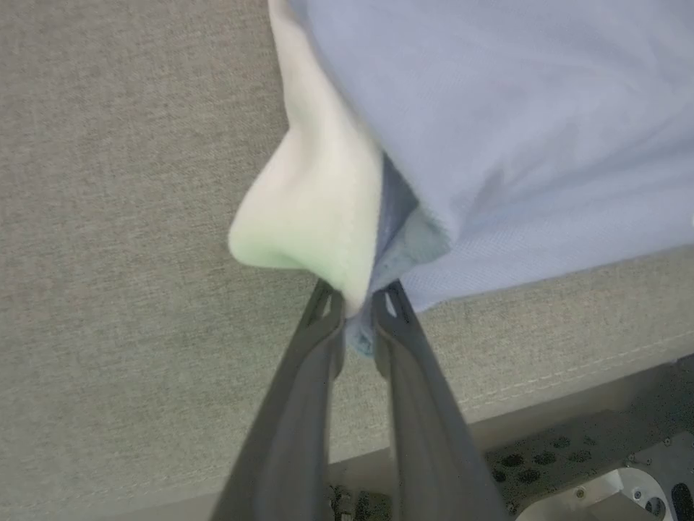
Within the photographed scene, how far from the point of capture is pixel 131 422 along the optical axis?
138mm

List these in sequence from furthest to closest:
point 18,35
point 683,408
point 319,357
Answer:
point 683,408 > point 18,35 > point 319,357

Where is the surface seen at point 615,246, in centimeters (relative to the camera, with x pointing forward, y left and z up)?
(14.1, -10.9, 0.6)

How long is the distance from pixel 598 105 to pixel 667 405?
1.519ft

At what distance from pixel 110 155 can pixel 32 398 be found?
0.099m

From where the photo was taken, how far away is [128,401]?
13.6cm

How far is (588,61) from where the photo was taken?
0.135m

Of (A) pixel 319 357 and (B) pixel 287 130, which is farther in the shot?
(B) pixel 287 130

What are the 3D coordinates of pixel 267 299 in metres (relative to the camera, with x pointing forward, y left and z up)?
(0.135, 0.030, -0.015)

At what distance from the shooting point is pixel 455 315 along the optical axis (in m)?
0.143

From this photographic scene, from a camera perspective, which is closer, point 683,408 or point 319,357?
point 319,357

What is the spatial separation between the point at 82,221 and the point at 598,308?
211 millimetres

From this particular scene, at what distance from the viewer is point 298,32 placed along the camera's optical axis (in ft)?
0.395

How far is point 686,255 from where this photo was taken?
0.150m

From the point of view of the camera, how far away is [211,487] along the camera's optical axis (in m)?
0.148

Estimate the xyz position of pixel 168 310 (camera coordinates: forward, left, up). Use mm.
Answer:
(132, 67, -19)

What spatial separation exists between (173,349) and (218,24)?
124mm

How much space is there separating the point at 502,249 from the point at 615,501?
372 mm

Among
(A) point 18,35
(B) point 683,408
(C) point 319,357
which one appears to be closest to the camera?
(C) point 319,357

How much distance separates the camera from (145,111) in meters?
0.126

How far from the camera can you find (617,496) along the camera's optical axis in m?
0.340

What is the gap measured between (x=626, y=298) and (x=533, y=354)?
47mm

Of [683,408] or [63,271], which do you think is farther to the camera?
[683,408]
